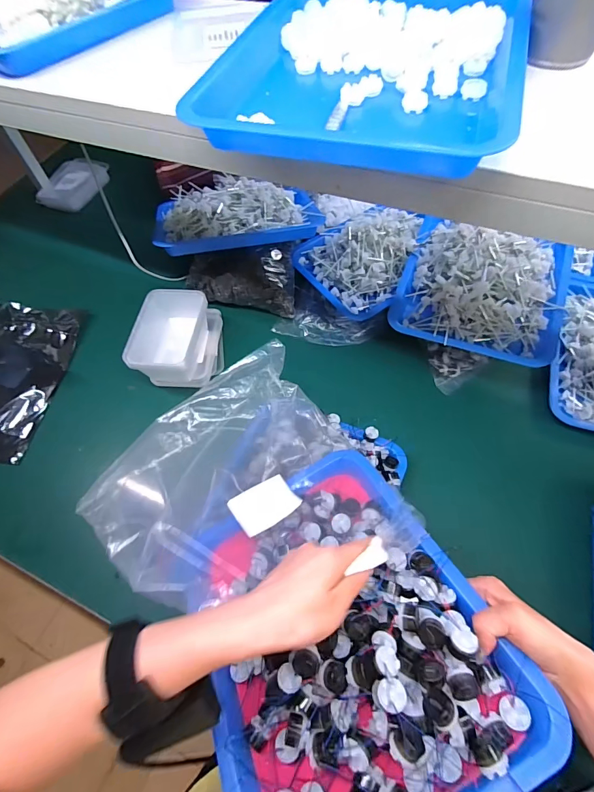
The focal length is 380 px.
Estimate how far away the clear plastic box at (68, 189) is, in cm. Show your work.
Endpoints: (96, 161), (51, 209)
Actual span ≈ 17.5 cm
Apparent span = √((96 − 51)² + (209 − 161)²) = 66 px
Distance = focal length × actual span ÷ apparent span = 380 × 17.5 ÷ 66 = 100.8 cm
